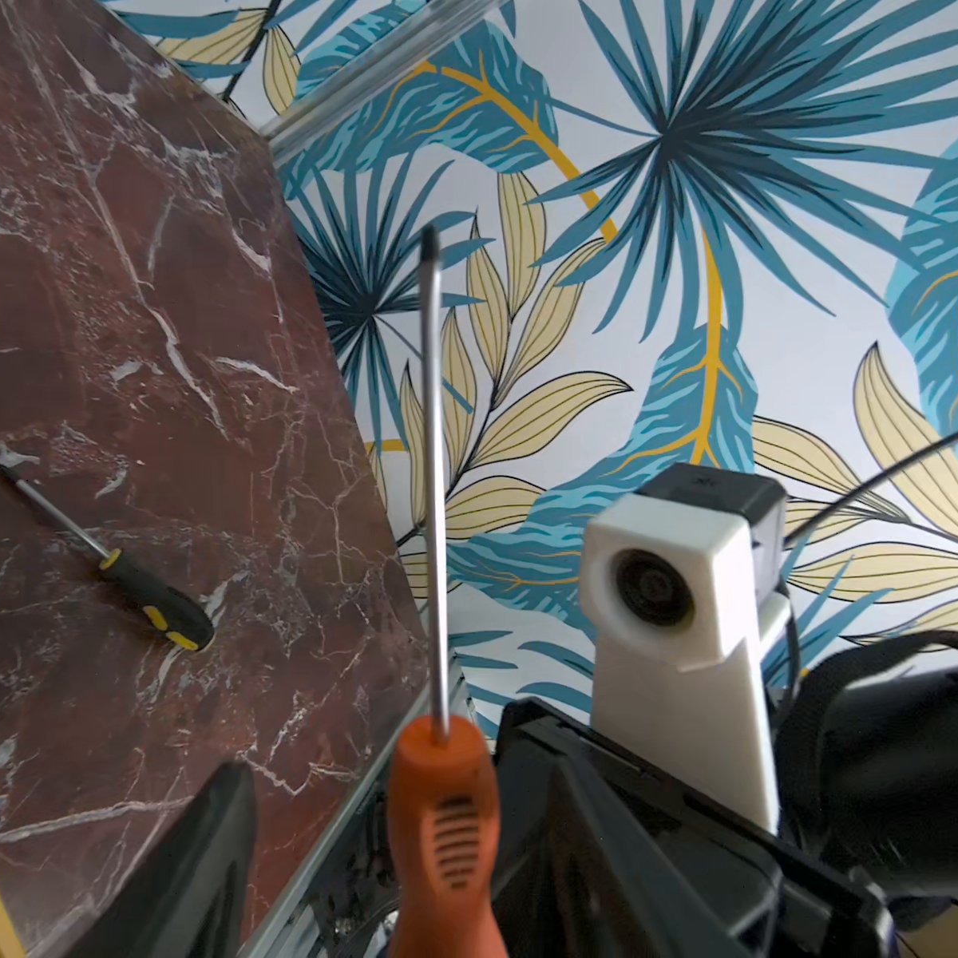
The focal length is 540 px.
Q: How much more must the gripper move forward for its fingers to be level with the screwdriver located at <175, 613>?
[A] 20.1cm
[B] 9.5cm
A: [A]
Q: Which way is the screwdriver located at <175, 613> from the gripper, left or right?
[A] right
[B] left
A: [B]
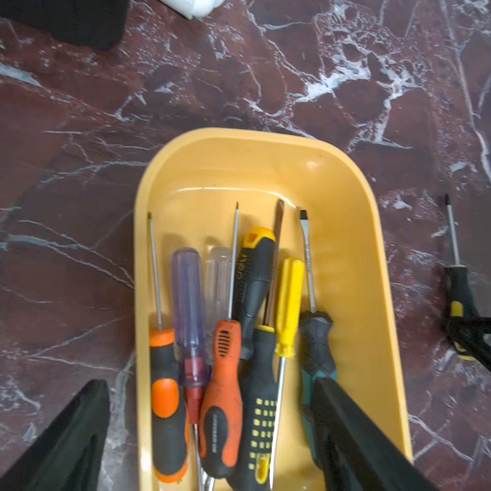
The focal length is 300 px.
Q: How much more must the gripper move forward for its fingers to be level with the screwdriver located at <169, 431>?
[A] 7.8cm
[B] 4.4cm
A: [B]
Q: Which way is the screwdriver located at <169, 431> from the gripper, left or right?
[A] right
[B] left
A: [B]
